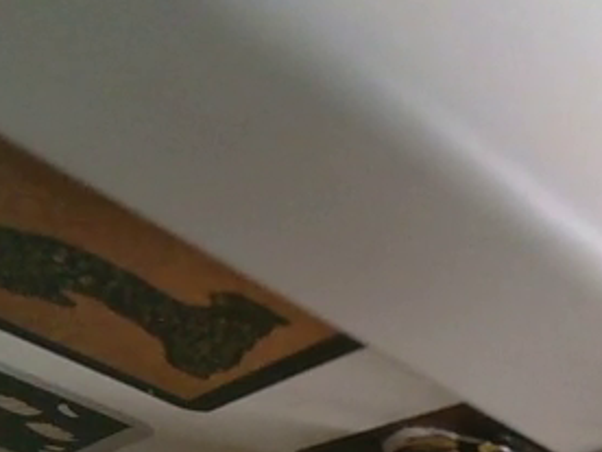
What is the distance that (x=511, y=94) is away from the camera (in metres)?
0.04

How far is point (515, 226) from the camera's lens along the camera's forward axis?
0.04m

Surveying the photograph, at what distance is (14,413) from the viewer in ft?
0.29

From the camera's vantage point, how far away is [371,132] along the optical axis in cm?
3.7

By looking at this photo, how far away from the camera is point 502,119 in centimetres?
3.8

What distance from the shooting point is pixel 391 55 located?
0.119ft

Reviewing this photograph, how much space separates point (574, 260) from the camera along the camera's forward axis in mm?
40

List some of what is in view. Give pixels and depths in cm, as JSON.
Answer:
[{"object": "cream box", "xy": [500, 110], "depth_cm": 3.8}]

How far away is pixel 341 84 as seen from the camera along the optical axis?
0.04 m
